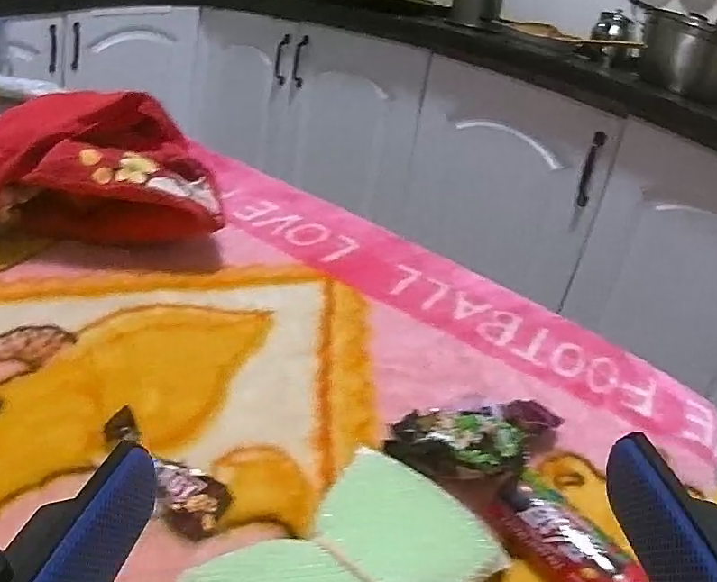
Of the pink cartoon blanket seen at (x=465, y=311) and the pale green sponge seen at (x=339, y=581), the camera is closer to the pale green sponge.
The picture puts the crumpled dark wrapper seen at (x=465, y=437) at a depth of 11.2 in.
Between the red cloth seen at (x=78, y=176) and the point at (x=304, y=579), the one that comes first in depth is the point at (x=304, y=579).
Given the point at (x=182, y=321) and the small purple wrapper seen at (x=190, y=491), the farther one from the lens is the point at (x=182, y=321).
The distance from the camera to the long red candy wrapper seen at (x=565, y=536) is 8.9 in.
